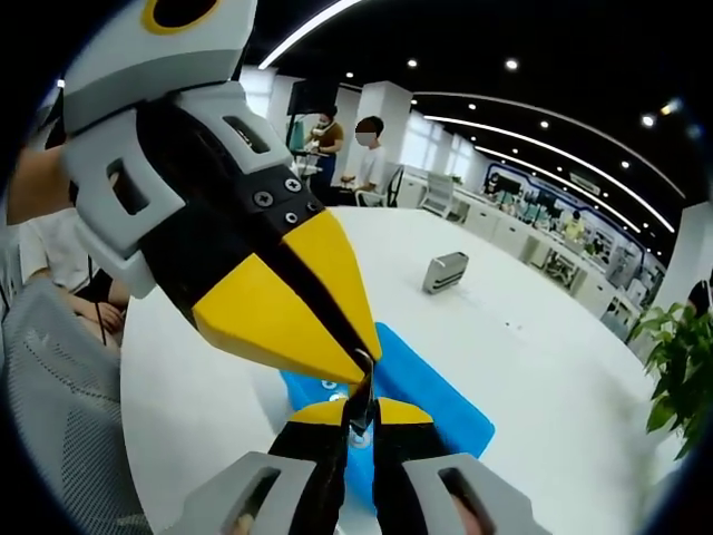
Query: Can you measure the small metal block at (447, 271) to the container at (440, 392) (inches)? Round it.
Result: 11 inches
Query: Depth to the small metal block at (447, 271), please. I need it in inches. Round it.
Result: 16 inches
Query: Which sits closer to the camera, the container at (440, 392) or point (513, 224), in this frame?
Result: The container at (440, 392)
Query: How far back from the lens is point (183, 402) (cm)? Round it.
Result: 16 centimeters
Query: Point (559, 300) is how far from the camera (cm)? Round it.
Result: 57 centimeters
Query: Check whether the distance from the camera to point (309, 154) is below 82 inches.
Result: Yes
